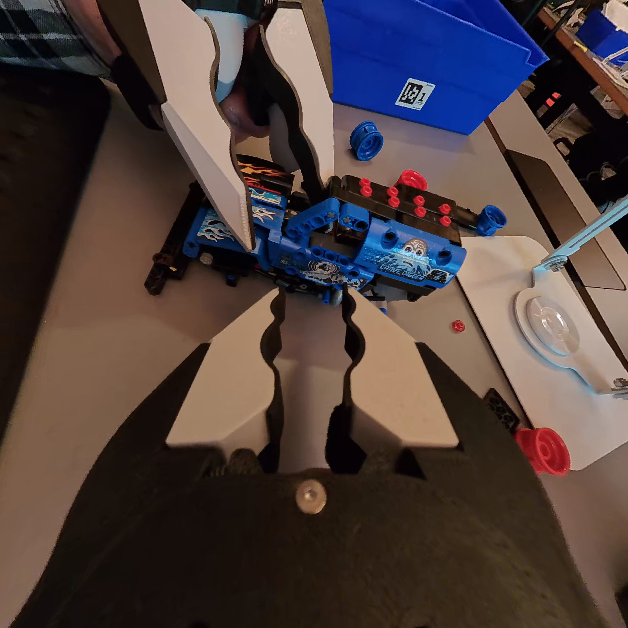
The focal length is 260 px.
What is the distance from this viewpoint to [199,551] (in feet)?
0.139

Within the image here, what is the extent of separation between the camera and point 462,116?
36.9cm

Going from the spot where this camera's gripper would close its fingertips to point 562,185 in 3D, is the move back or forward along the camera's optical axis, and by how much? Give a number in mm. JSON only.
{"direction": "forward", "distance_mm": 285}

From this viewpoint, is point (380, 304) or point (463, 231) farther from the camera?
point (463, 231)

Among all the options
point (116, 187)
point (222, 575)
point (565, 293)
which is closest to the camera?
point (222, 575)

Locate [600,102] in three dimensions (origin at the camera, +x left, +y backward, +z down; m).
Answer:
(-1.674, -1.542, -1.239)

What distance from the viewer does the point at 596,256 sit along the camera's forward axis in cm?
37.2

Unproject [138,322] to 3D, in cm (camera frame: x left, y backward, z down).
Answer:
(10.6, -15.9, 0.5)

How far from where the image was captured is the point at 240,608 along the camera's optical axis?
3.8 cm

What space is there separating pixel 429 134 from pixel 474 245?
19.6 centimetres

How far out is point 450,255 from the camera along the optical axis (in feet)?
0.458

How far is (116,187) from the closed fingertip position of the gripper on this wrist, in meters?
0.166

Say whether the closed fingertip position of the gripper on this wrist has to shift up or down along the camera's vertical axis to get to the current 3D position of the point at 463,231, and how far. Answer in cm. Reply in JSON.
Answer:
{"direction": "up", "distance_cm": 8.0}

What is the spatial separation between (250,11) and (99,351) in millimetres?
188

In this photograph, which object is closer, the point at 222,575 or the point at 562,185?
the point at 222,575

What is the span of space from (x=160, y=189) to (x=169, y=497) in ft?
0.717

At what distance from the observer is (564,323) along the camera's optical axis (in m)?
0.266

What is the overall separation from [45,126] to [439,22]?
354mm

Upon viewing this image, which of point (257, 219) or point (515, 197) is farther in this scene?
point (515, 197)

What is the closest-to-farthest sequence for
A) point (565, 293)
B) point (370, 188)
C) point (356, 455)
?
point (370, 188) < point (356, 455) < point (565, 293)

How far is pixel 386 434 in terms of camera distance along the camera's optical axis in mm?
65

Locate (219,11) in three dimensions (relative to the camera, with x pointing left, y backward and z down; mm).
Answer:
(45, -126, -144)

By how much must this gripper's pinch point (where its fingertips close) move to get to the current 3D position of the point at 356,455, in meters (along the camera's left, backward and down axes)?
(-0.026, -0.012, 0.103)

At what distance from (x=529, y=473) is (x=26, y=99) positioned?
0.315 meters

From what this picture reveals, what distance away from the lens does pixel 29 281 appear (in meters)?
0.141

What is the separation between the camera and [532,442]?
0.188 m
